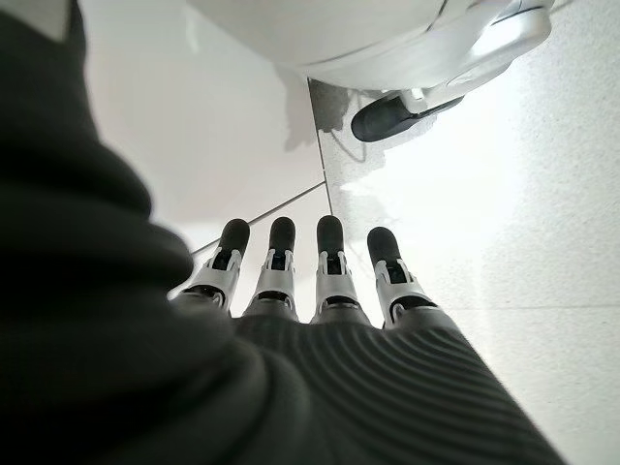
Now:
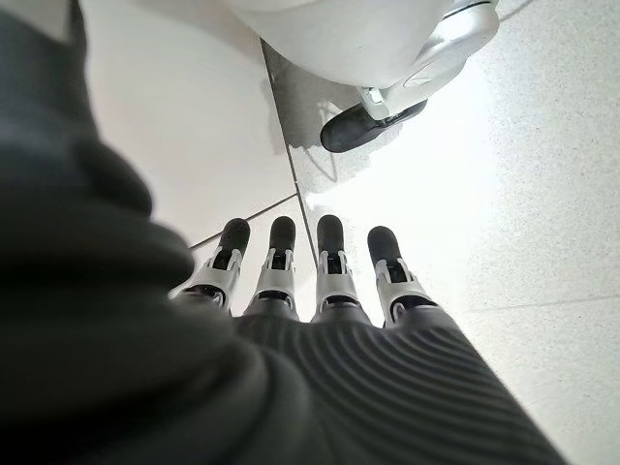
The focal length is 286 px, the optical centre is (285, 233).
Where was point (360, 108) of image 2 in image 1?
[396, 97]
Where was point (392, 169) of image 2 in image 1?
[424, 161]
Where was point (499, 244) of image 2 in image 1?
[529, 244]
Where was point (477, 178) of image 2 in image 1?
[512, 175]
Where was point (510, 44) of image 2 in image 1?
[558, 36]
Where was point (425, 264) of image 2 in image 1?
[450, 259]
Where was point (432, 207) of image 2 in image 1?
[462, 202]
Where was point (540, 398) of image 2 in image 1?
[554, 399]
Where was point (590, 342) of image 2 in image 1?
[612, 348]
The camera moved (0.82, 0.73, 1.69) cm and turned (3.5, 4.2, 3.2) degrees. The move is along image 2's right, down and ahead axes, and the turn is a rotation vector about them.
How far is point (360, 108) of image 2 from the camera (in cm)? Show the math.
In image 1: (396, 97)
Lens distortion: small
Without the rotation = (396, 97) rotated by (-3.5, -4.2, -3.2) degrees = (363, 116)
Disparity in y = 116 - 108 = 8 px, too small to triangulate
Depth by eye: about 47.9 cm
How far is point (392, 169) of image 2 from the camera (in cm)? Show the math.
In image 1: (424, 161)
Lens distortion: small
Without the rotation = (424, 161) rotated by (-3.5, -4.2, -3.2) degrees = (394, 175)
Disparity in y = 175 - 169 = 6 px, too small to triangulate
Depth by eye: about 53.5 cm
